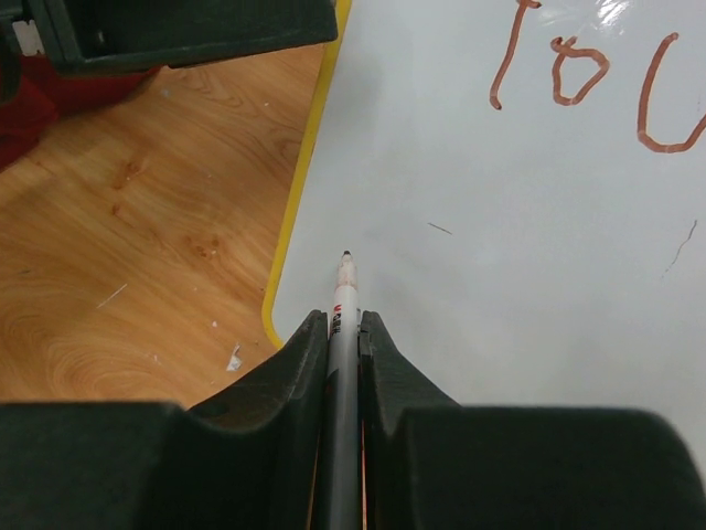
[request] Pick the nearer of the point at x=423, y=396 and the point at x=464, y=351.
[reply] The point at x=423, y=396 is nearer the lens.
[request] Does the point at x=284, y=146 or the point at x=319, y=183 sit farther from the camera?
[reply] The point at x=284, y=146 is farther.
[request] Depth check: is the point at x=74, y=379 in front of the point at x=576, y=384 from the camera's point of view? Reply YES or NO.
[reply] NO
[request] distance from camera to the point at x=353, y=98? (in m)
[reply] The depth is 0.196 meters.
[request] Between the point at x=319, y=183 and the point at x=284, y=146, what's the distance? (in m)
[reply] approx 0.158 meters
